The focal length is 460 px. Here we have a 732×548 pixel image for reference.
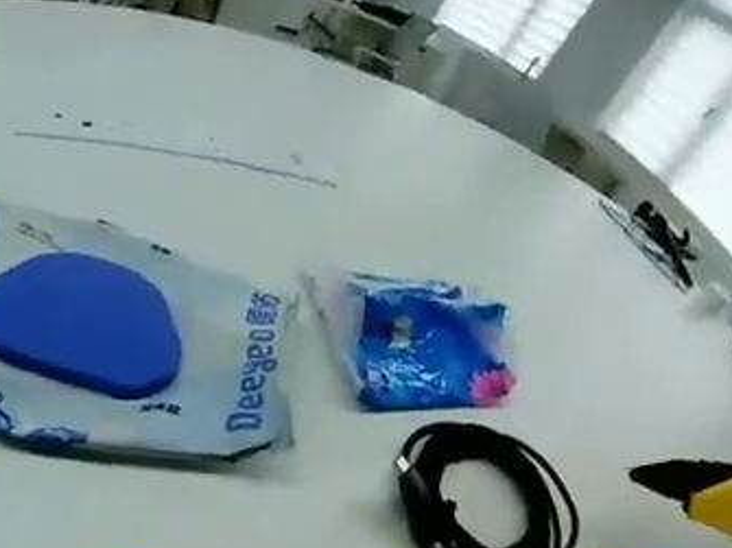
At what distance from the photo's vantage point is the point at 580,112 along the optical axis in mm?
2614

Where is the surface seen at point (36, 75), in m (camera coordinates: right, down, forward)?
(-0.349, -0.236, 0.372)

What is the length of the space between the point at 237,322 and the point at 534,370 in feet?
0.804

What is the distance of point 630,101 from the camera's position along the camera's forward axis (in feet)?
7.597

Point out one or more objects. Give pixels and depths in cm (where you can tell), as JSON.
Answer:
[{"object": "coiled black cable", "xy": [483, 514]}, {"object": "white table", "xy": [313, 81], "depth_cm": 70.4}, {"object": "round blue lid", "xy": [84, 332], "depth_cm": 18.1}, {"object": "small blue printed packet", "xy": [420, 343], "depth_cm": 29.2}]

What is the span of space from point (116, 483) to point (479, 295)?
32.8cm

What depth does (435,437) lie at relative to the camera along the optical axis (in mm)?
237

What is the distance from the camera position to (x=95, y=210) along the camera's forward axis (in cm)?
26.2

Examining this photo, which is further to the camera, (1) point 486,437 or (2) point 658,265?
(2) point 658,265

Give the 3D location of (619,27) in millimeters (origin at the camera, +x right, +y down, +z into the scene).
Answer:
(1603, -1707, 2384)

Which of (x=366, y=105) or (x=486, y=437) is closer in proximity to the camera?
(x=486, y=437)

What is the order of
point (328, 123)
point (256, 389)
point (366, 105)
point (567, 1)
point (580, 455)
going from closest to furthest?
1. point (256, 389)
2. point (580, 455)
3. point (328, 123)
4. point (366, 105)
5. point (567, 1)

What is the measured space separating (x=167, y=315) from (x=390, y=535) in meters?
0.151

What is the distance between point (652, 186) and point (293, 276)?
97.40 inches

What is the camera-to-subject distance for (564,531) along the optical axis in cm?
23.3

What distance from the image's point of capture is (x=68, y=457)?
0.482ft

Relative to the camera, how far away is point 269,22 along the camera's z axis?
2.721 m

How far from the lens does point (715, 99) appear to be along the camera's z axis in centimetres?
183.6
